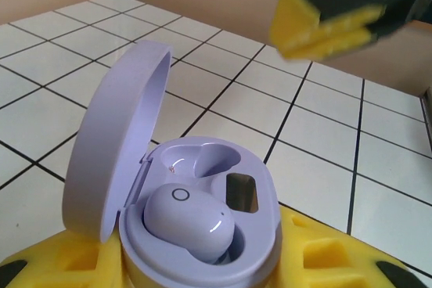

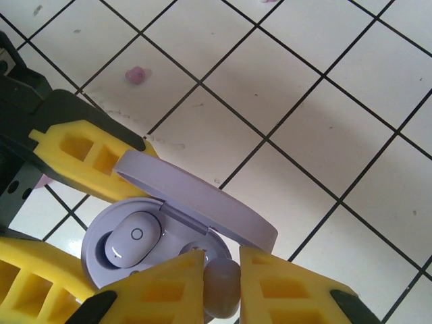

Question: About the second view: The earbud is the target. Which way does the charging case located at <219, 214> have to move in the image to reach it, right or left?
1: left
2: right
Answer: 1: left

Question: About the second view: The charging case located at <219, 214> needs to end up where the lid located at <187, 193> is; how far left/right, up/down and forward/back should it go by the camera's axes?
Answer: 9 mm left, then 6 mm up, then 3 mm back

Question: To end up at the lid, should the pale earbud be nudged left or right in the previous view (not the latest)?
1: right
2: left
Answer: 2: left

